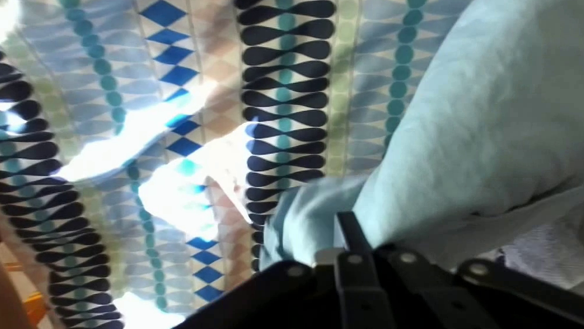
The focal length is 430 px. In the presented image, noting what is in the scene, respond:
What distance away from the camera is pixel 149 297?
23.35 inches

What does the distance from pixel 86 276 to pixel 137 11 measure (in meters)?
0.383

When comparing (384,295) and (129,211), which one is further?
(129,211)

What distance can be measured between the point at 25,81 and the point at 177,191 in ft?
0.631

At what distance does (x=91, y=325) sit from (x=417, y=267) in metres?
0.642

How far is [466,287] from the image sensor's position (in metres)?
0.115

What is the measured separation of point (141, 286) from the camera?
1.922ft

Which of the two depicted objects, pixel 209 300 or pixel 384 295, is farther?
pixel 209 300

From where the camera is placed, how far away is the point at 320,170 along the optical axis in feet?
1.620

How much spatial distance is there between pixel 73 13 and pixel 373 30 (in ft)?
0.880

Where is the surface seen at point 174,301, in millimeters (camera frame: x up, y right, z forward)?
(-192, -165, 591)

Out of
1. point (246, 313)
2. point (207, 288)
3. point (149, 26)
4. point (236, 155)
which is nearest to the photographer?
point (246, 313)

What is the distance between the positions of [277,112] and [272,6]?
107 mm

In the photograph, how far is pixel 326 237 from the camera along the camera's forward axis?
173 mm

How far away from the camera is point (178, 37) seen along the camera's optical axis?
0.399 meters

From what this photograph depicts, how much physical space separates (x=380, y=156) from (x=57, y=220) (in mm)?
399

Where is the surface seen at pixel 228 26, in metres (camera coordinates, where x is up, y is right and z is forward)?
(0.125, -0.058, 0.397)

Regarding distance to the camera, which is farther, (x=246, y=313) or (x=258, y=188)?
(x=258, y=188)

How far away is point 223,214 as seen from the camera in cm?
52.4

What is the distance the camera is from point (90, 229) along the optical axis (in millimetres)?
543

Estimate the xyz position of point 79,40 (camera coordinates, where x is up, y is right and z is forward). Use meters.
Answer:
(0.114, -0.197, 0.400)

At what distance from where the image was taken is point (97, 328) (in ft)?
2.053

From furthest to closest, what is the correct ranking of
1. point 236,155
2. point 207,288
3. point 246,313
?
point 207,288 → point 236,155 → point 246,313
